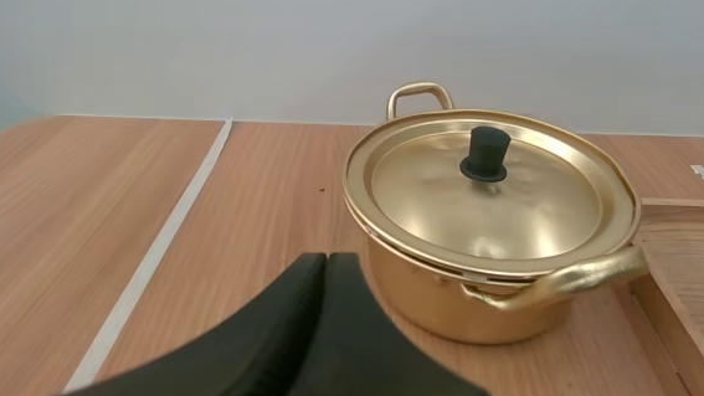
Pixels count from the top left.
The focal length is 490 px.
1. Which direction, right or left, would you tug the black knob to get it farther from the middle of the image?
right
2. Which side of the image has the black knob in it, left or right?
right
